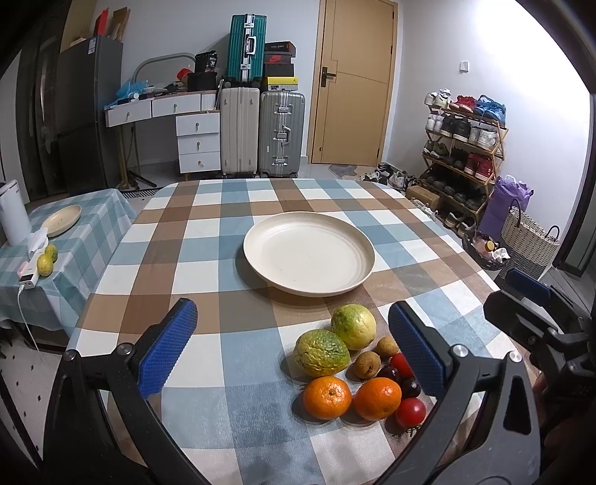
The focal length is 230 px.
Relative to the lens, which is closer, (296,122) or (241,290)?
(241,290)

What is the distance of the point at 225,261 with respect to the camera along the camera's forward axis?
36.8 cm

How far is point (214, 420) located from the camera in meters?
0.16

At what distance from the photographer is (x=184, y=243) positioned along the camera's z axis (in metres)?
0.40

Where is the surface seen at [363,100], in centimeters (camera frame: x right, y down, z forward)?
(91.1, -172.6, 250.1)

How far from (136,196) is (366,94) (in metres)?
2.93

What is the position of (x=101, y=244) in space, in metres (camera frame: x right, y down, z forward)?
(-0.714, 0.040, 0.634)

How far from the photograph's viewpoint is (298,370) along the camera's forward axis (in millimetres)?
222

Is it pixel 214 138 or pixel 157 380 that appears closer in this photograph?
pixel 157 380

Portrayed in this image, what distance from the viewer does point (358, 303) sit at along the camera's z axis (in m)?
0.31

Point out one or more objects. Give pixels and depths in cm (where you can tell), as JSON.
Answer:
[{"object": "white kettle", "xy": [13, 213]}, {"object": "low side table", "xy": [75, 239]}, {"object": "cream bowl", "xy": [62, 220]}, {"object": "empty cream plate", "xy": [309, 254], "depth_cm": 39.7}]

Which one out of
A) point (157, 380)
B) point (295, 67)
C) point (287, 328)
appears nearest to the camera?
point (157, 380)

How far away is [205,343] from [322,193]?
1.675 ft

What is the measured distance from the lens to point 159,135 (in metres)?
2.03

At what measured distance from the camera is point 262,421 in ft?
0.55

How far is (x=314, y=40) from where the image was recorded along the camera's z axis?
6.450ft

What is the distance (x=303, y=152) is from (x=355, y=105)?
3.071 ft

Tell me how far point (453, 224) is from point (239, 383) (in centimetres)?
199.2
